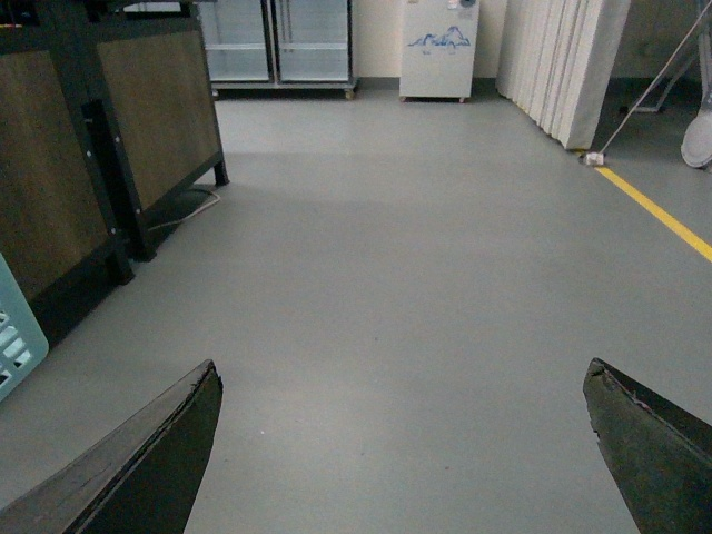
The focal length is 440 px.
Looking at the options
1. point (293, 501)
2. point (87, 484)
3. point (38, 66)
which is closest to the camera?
point (87, 484)

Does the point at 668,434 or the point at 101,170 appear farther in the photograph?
the point at 101,170

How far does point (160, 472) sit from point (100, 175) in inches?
46.95

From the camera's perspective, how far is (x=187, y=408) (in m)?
0.083

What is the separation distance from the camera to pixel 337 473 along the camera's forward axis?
71.0 centimetres

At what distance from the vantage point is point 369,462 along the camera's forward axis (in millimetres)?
728

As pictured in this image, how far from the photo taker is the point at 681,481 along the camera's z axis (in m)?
0.073

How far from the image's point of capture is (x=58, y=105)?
94.2 centimetres

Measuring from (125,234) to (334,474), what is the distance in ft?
2.959

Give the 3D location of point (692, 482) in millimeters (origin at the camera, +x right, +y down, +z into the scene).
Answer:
(54, 34, 71)

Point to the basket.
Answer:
(15,334)

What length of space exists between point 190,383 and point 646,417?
8.6 cm

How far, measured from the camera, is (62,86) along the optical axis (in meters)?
0.948

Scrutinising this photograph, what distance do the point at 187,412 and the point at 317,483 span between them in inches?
27.00

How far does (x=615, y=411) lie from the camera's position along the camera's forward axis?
0.087 meters

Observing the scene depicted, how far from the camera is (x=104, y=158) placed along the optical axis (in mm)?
1093

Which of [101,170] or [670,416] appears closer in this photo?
[670,416]

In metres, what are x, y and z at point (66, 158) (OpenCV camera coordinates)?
(-0.642, -0.252, 0.970)
